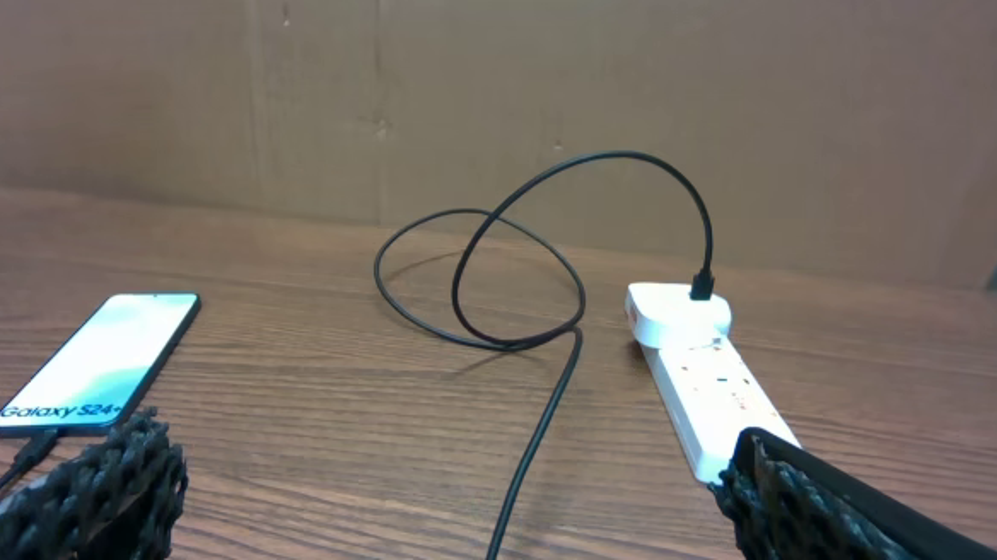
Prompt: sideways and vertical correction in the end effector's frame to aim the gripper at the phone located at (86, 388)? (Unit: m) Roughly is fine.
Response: Go 0.25 m to the left and 0.16 m down.

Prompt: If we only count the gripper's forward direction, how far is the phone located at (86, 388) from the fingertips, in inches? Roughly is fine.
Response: 9 in from the fingertips.

